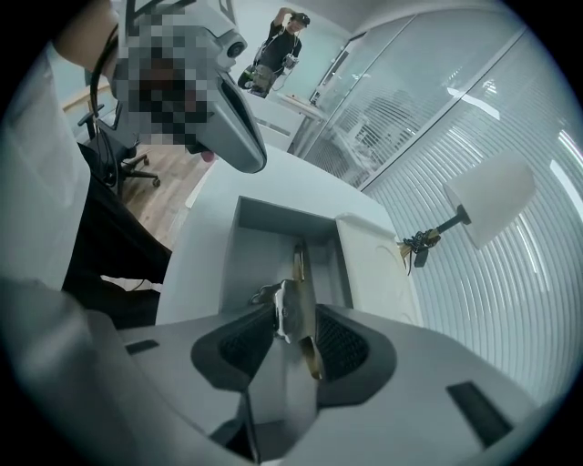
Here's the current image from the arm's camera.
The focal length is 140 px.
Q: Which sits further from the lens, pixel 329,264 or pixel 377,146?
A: Pixel 377,146.
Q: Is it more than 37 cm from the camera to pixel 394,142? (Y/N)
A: Y.
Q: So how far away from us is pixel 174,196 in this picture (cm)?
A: 90.9 cm.
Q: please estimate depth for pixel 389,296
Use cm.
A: 14.3 cm.
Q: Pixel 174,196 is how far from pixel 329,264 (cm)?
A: 129.8 cm.
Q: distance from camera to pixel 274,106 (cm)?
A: 46.4 cm.
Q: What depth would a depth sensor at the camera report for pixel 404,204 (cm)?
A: 47.0 cm.
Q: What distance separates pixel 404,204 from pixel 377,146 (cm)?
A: 41.3 cm.
